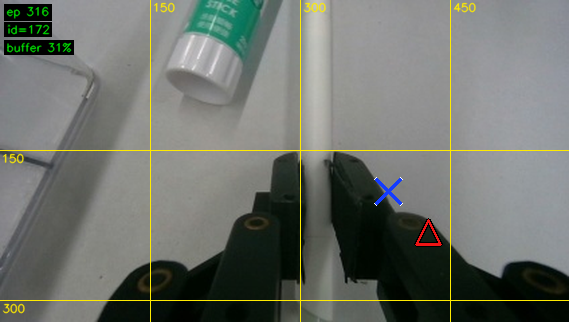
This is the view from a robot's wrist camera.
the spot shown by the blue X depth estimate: 11.2 centimetres
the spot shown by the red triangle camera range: 6.3 centimetres
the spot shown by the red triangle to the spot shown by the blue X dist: 5.0 centimetres
